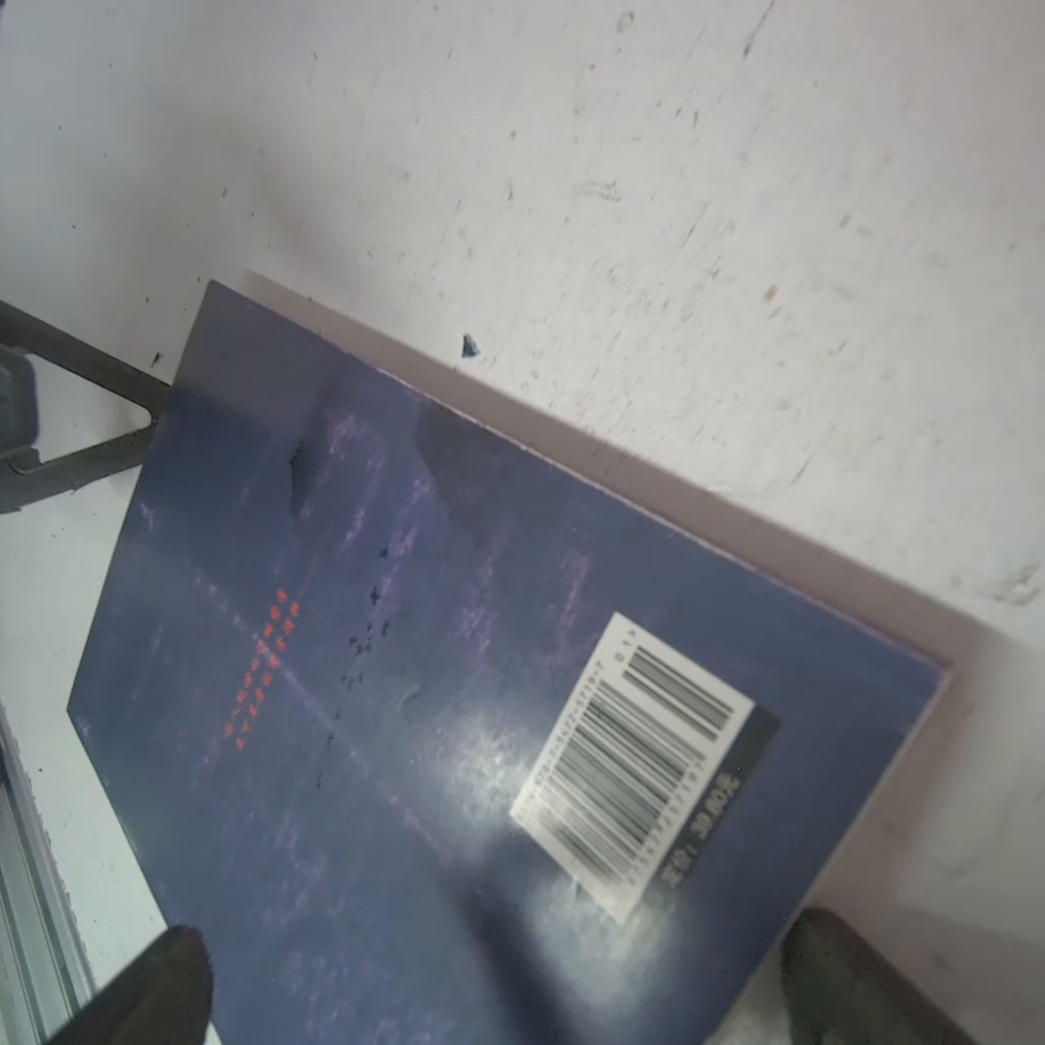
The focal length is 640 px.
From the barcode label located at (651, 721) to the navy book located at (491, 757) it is 3.0 centimetres.
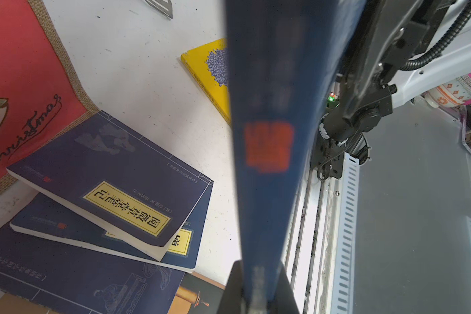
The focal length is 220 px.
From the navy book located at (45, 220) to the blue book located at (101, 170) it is 7.4 centimetres.
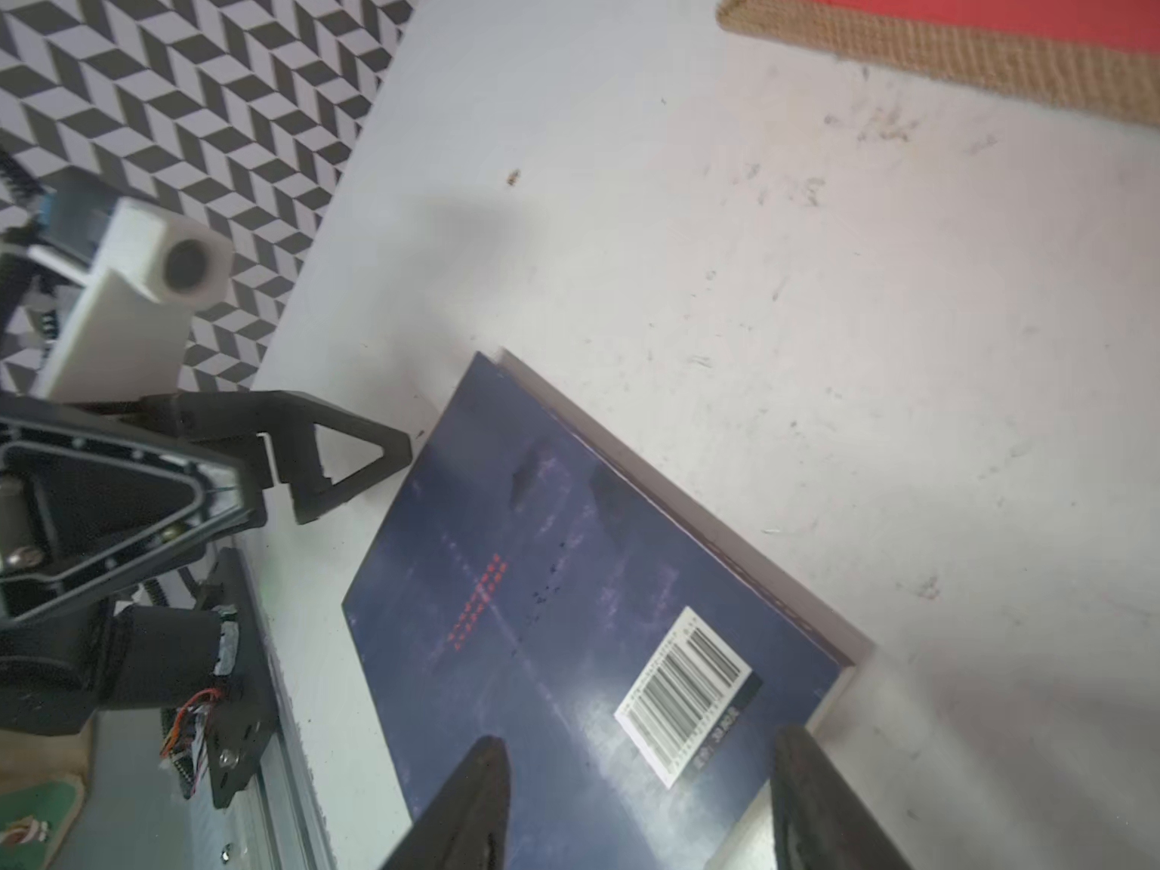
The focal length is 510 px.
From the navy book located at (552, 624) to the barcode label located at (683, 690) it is 5.4 centimetres.
